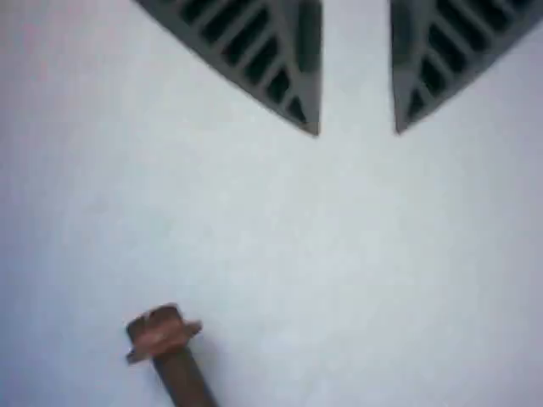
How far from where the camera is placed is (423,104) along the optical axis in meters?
0.086

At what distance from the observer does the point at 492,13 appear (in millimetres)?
65

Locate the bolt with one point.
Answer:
[165,348]

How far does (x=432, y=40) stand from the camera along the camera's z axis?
0.075m

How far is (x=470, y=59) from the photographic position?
0.233 ft

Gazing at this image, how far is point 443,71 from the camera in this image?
0.077m
